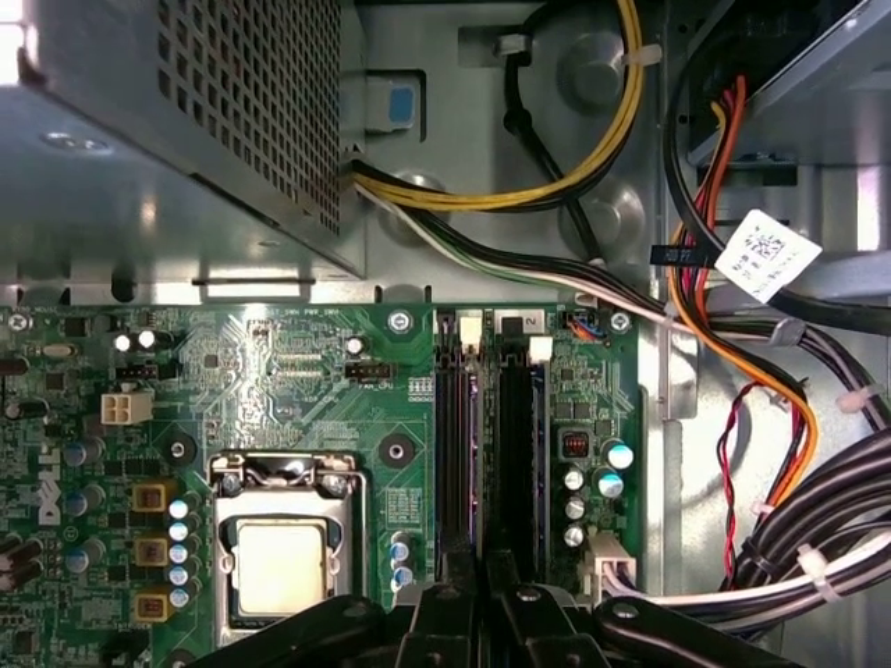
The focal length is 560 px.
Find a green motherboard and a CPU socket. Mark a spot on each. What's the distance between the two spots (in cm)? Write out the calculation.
Green motherboard: at (192, 452), depth ≈ 18.7 cm
CPU socket: at (288, 508), depth ≈ 18.0 cm
Offset across the image ≈ 3.8 cm
Depth offset = 18.7 − 18.0 = 0.7 cm
Total distance = √(offset across the image² + depth offset²) = √(3.8² + 0.7²) = 3.9 cm
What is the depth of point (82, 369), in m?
0.189
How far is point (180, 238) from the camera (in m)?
0.115
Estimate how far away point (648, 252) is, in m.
0.190
